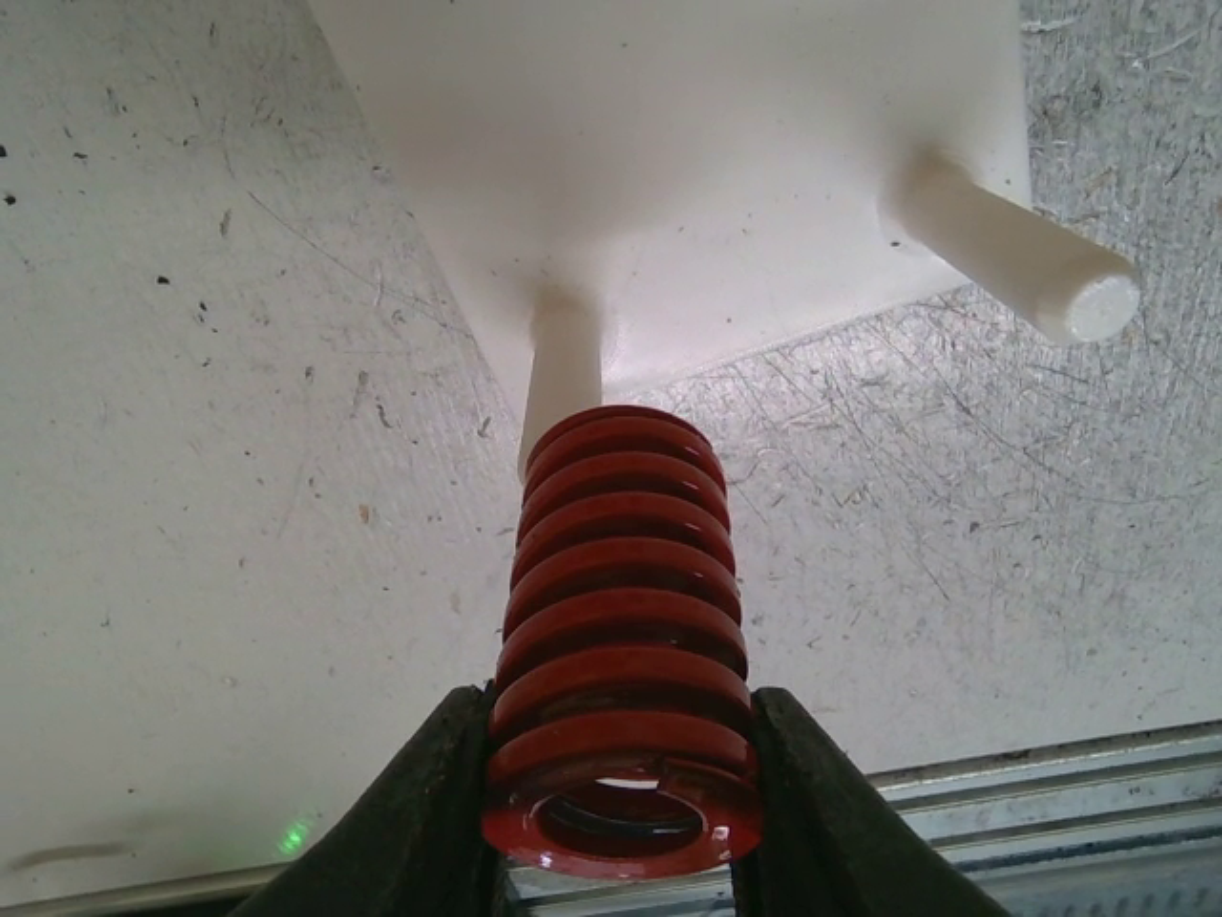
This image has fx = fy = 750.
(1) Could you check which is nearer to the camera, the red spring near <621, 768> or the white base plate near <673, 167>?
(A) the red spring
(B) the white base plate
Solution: (A)
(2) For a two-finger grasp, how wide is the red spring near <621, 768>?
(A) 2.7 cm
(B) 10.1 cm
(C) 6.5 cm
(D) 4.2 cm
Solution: (A)
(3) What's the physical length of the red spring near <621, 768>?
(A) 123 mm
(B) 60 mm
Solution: (B)
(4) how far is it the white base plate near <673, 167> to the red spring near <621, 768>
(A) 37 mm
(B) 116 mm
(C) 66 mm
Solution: (B)
